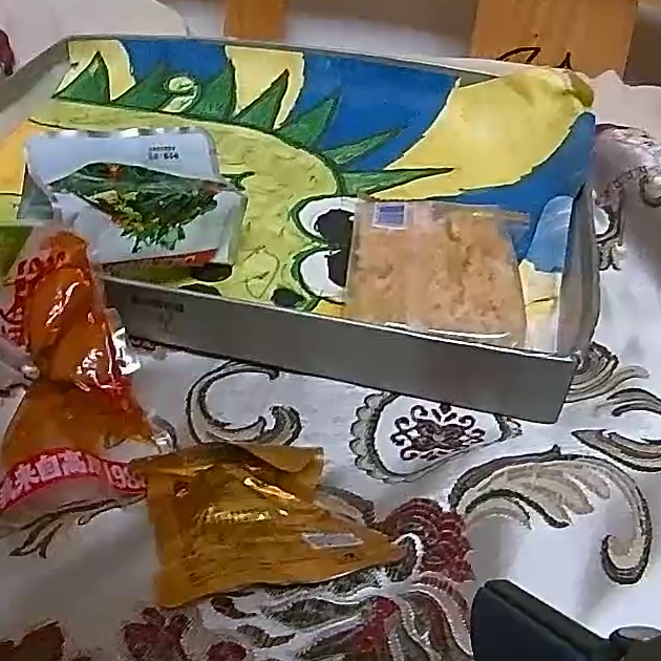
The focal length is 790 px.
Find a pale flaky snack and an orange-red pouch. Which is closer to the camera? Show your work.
Pale flaky snack: at (435, 278), depth ≈ 32.3 cm
Orange-red pouch: at (66, 358), depth ≈ 28.3 cm
Compare the depths: 28.3 < 32.3
Closer to the camera: orange-red pouch
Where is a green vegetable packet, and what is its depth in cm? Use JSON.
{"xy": [146, 193], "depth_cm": 32.4}
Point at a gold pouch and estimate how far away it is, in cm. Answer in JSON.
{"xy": [251, 519], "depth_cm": 21.1}
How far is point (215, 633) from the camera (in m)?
0.175
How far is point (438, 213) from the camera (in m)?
0.350
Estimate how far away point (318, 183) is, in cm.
41.4
